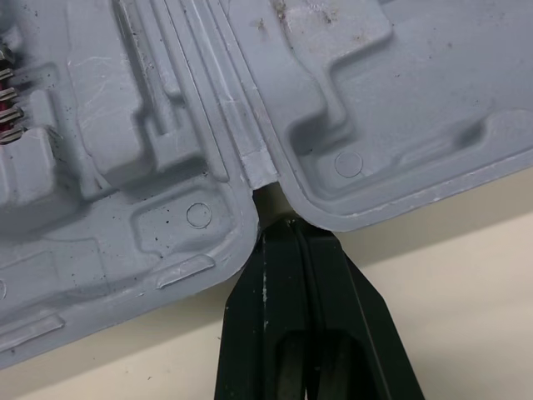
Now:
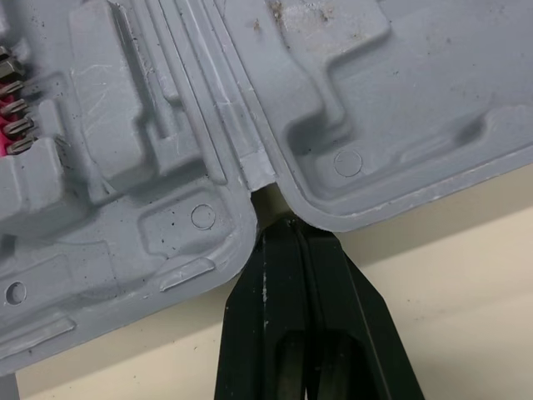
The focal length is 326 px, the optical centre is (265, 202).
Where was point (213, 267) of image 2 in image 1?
[213, 264]
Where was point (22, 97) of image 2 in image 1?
[11, 86]
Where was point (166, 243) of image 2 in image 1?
[159, 241]
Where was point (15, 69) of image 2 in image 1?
[5, 56]
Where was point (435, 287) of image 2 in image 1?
[426, 290]
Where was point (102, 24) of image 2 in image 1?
[102, 16]
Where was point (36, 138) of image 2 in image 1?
[26, 129]
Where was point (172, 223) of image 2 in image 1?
[167, 221]
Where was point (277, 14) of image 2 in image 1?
[281, 15]
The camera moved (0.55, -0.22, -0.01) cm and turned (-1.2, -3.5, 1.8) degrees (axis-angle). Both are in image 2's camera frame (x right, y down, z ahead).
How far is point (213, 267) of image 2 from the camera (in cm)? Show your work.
Match in image 1: (213, 264)
Lens distortion: small
Without the rotation = (213, 264) rotated by (1.2, 3.5, -1.8) degrees = (235, 258)
Disparity in x = 235 − 213 = 22 px
Pixels from centre = 235 − 265 = -30 px
Depth = (focal length × move right − pixels from centre × move ahead) / disparity = (326 × 0.55 − (-30) × (-0.01)) / 22 = (179.3 − 0.3) / 22 = 179 / 22 = 8.1 cm
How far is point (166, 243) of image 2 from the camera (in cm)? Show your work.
Match in image 1: (159, 241)
Lens distortion: small
Without the rotation = (159, 241) rotated by (1.2, 3.5, -1.8) degrees = (182, 236)
Disparity in x = 182 − 166 = 16 px
Pixels from centre = 182 − 265 = -83 px
Depth = (focal length × move right − pixels from centre × move ahead) / disparity = (326 × 0.55 − (-83) × (-0.01)) / 16 = (179.3 − 0.83) / 16 = 178.47 / 16 = 11.2 cm
